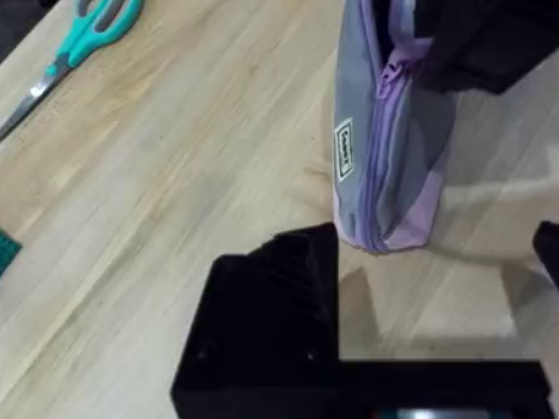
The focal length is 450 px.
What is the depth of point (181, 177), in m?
0.379
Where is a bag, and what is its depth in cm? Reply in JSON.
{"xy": [394, 117], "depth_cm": 25.4}
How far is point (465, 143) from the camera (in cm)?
33.9
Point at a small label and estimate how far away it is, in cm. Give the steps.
Pixel: (343, 133)
Opposite edges: (343, 121), (343, 178)
Size in pixels = 178 - 121 = 57 px
Physical size ~ 3.9 cm
Depth = focal length * physical size / size in pixels = 450 * 3.9 / 57 = 30.8 cm
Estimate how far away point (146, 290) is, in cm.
35.0
